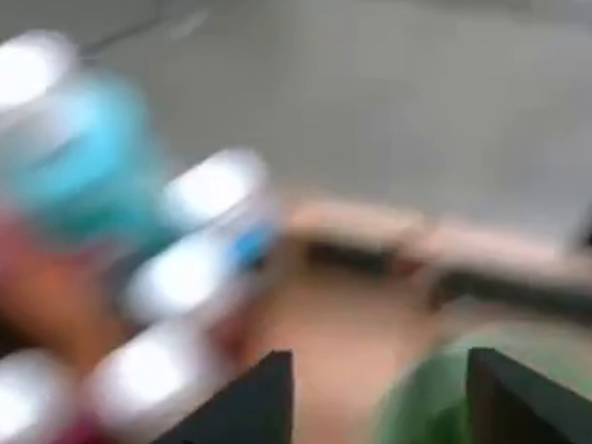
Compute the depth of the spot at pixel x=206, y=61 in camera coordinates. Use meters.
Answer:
1.610 m
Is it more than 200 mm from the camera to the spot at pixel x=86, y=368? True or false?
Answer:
true
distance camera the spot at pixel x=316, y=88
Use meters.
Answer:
1.532 m
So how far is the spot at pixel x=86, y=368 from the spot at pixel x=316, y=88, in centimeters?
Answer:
129.8 cm
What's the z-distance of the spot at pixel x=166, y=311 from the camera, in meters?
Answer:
0.213 m
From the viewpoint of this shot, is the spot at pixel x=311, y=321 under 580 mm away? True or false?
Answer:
true
